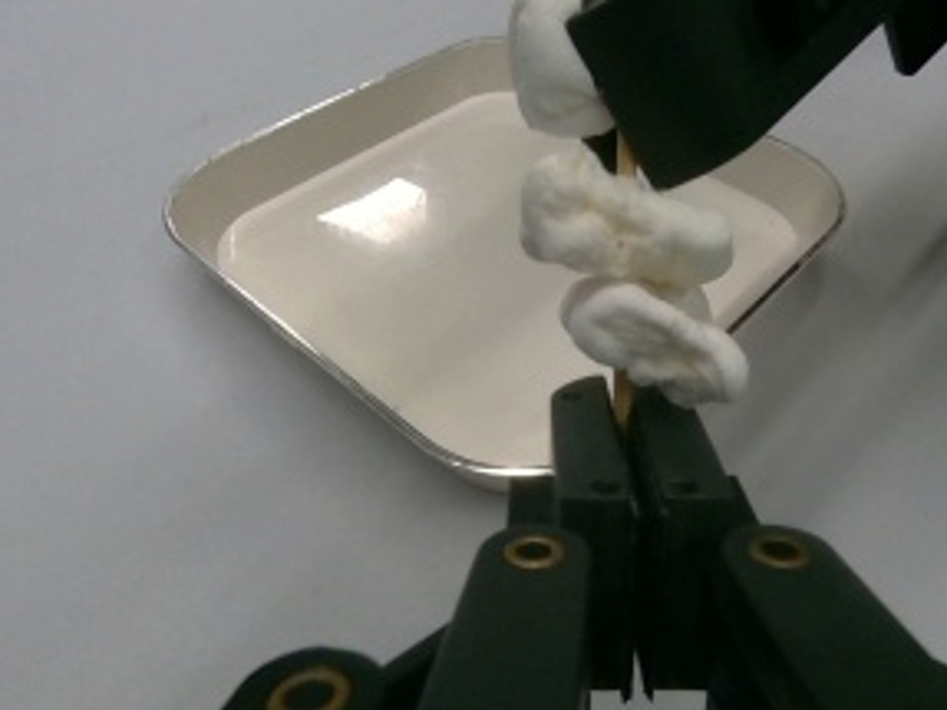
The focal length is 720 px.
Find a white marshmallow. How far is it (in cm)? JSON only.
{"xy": [678, 355], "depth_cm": 8.9}
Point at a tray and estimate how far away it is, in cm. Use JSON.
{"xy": [344, 216], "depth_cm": 21.8}
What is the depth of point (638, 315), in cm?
8.4
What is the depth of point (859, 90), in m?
0.280
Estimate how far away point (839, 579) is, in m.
0.065
